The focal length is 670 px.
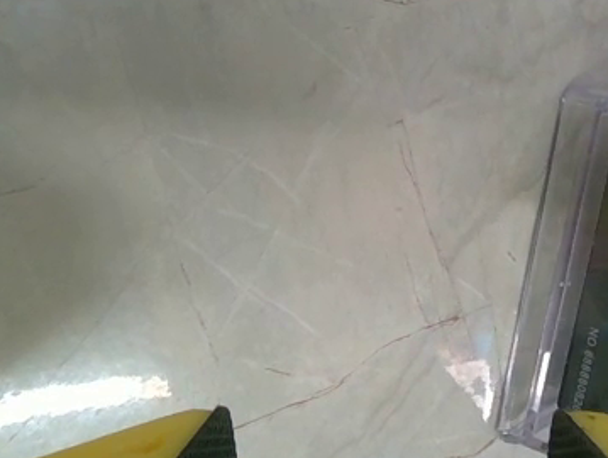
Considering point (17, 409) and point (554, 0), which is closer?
point (17, 409)

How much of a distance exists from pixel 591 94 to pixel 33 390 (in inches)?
5.82

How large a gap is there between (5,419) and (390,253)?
77mm

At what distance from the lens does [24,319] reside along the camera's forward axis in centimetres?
10.4

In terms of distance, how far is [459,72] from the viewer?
139 millimetres

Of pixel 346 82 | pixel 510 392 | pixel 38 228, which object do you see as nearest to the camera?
pixel 38 228

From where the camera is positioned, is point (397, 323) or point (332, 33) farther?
point (397, 323)

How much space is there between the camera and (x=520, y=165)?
16.3 cm

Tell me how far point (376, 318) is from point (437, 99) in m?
0.050

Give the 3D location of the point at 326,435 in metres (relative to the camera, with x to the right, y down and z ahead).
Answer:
(0.005, 0.046, 0.152)

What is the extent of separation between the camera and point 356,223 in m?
0.136

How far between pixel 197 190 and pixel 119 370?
3.3 centimetres

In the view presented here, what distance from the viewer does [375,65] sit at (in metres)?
0.126

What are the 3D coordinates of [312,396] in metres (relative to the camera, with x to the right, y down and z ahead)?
(0.002, 0.036, 0.145)

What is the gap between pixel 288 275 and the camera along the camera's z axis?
130 mm

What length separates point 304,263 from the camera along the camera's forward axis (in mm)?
132

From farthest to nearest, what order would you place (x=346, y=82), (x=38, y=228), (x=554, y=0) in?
(x=554, y=0) > (x=346, y=82) > (x=38, y=228)

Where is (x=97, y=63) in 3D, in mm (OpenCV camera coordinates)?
(-29, -24, 97)

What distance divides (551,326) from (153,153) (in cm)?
13.4

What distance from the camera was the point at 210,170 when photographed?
0.372 feet

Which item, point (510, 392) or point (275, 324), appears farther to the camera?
point (510, 392)

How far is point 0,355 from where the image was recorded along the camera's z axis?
0.104 m

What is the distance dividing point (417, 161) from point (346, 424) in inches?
2.46
